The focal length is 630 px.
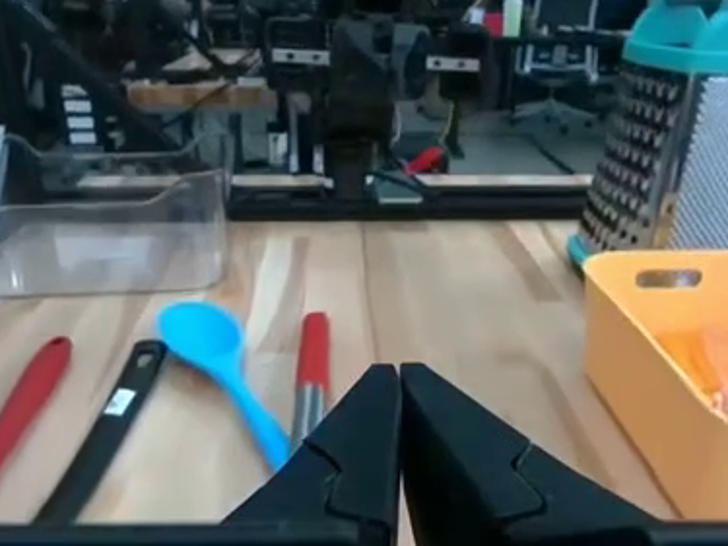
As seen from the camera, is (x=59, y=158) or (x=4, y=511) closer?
(x=4, y=511)

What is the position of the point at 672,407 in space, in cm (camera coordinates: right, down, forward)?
(15.2, 6.6, 31.1)

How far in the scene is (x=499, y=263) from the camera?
611 millimetres

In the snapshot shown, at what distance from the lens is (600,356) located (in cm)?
40.2

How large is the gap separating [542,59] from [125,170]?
4295 millimetres

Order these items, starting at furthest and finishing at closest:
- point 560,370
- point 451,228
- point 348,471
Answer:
point 451,228
point 560,370
point 348,471

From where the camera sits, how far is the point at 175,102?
5.190ft

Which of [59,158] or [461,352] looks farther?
[59,158]

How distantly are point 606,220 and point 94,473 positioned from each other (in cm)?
43.7

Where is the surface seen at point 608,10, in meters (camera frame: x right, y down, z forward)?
(1.522, -1.630, 4.008)

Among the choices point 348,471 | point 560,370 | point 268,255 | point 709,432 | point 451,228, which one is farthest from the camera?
point 451,228

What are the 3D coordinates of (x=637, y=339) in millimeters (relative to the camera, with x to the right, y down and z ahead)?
(148, 36, 343)

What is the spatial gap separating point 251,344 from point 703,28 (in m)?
0.39

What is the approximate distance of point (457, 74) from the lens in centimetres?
53.8

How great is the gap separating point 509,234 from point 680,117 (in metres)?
0.24

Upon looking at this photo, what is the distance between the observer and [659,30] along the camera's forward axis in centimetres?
51.5

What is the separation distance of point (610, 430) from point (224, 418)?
0.771 feet

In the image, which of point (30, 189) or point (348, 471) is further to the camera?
point (30, 189)

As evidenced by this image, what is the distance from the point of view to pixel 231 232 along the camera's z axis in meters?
0.67

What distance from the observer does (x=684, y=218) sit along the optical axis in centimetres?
48.1

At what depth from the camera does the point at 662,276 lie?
43.3cm

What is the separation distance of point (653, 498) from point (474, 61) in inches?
14.35

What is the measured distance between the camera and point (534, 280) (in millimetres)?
575
